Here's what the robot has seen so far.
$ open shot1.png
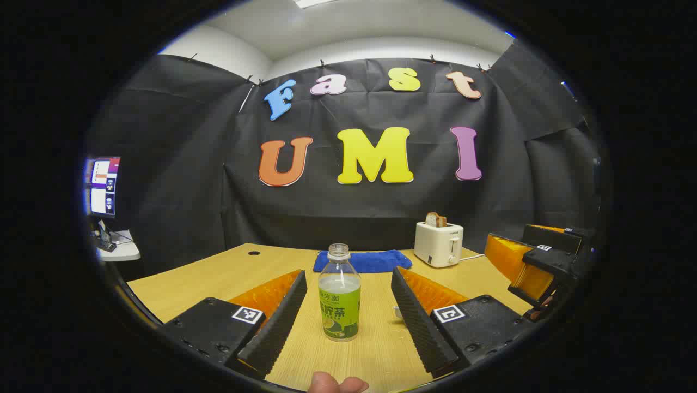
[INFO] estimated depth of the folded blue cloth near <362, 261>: 55.2 centimeters
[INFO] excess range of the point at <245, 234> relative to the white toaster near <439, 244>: 29.6 centimeters
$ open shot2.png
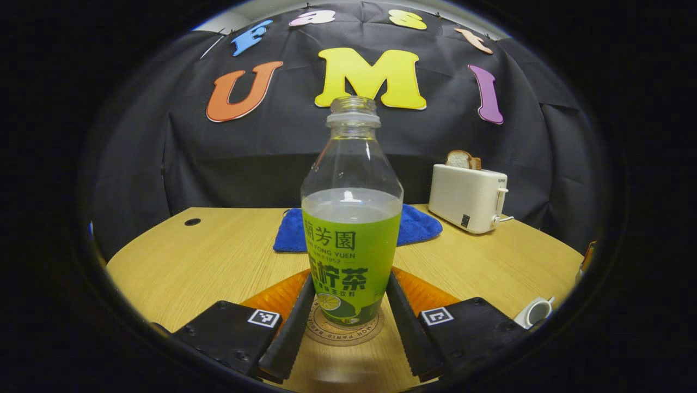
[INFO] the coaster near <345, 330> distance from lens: 11.4 centimeters
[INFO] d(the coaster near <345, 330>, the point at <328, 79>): 61.3 centimeters
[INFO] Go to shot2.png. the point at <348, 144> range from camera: 9.1 centimeters
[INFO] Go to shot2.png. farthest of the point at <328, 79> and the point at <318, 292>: the point at <328, 79>
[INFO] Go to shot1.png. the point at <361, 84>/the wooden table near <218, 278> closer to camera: the wooden table near <218, 278>
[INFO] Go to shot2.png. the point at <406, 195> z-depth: 50.6 centimeters
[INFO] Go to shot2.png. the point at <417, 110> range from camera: 42.3 centimeters
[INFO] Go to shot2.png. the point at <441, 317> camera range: 5.8 centimeters
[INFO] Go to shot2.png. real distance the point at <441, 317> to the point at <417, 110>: 54.5 centimeters
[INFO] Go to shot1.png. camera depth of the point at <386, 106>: 74.7 centimeters
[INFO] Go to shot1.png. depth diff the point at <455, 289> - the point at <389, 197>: -38.9 centimeters
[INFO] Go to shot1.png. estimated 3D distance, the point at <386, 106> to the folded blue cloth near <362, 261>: 80.6 centimeters
